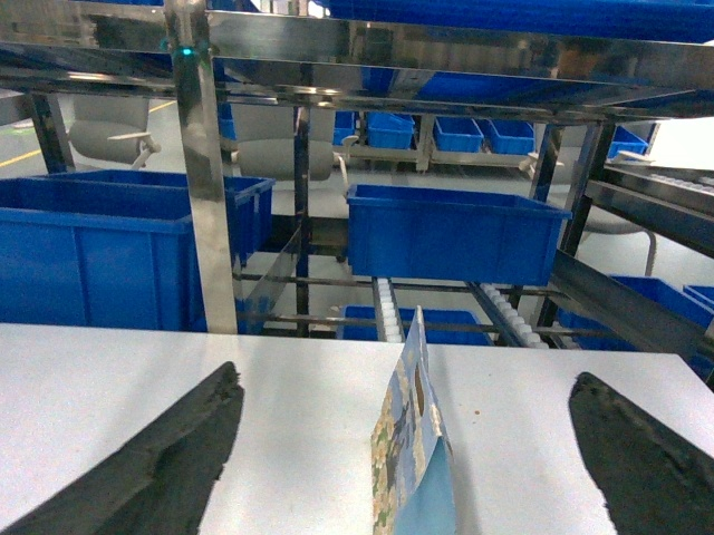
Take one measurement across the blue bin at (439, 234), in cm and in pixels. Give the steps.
True size ≈ 44.0 cm
Edges: (348, 229), (555, 241)
Size in the image = √((555 - 348)² + (241 - 229)²) = 207 px
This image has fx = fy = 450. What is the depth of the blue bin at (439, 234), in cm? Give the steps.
Distance from the camera = focal length · true size / size in the image = 450 · 44.0 / 207 = 95.7 cm
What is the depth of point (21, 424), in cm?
41.9
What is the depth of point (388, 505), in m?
0.34
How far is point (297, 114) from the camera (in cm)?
109.3
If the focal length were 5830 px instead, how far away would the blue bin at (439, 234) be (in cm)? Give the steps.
Distance from the camera = focal length · true size / size in the image = 5830 · 44.0 / 207 = 1239.2 cm
